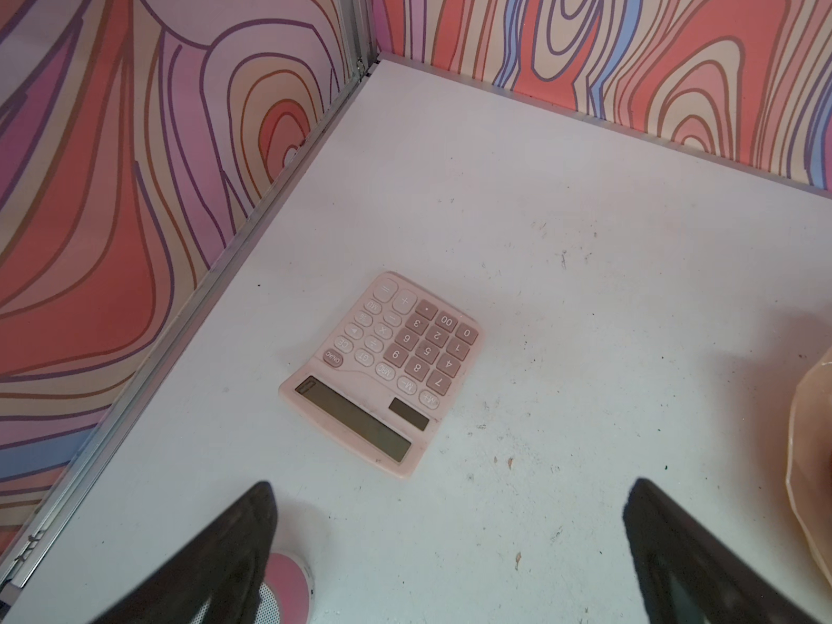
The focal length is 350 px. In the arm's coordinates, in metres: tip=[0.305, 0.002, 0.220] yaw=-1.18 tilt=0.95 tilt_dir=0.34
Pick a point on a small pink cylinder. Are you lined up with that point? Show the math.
Small pink cylinder: pixel (287, 588)
Going straight down, the gripper lands at: (425, 503)
Error right in the image ≈ -0.086 m
Error up in the image ≈ -0.044 m
Image right, in the arm's axes = (cos(yaw), sin(yaw)) = (cos(-1.18), sin(-1.18)) = (0.381, -0.925)
Image up, in the arm's axes = (-sin(yaw), cos(yaw)) = (0.925, 0.381)
Move = error right · image right + error up · image up = -0.086 · (0.381, -0.925) + (-0.044) · (0.925, 0.381) = (-0.073, 0.063) m
New position = tip + move = (0.305, 0.002) + (-0.073, 0.063) = (0.232, 0.065) m
Length of the move = √((-0.073)² + 0.063²) = 0.096 m
Lined up (within 0.02 m)? 0.096 ≥ 0.02, so no
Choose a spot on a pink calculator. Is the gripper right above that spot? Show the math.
Pink calculator: pixel (382, 369)
Going straight down, the gripper lands at: (425, 503)
Error right in the image ≈ -0.039 m
Error up in the image ≈ 0.093 m
Image right, in the arm's axes = (cos(yaw), sin(yaw)) = (cos(-1.18), sin(-1.18)) = (0.381, -0.925)
Image up, in the arm's axes = (-sin(yaw), cos(yaw)) = (0.925, 0.381)
Move = error right · image right + error up · image up = -0.039 · (0.381, -0.925) + 0.093 · (0.925, 0.381) = (0.071, 0.072) m
New position = tip + move = (0.305, 0.002) + (0.071, 0.072) = (0.376, 0.074) m
Length of the move = √(0.071² + 0.072²) = 0.101 m
Lined up (within 0.02 m)? 0.101 ≥ 0.02, so no
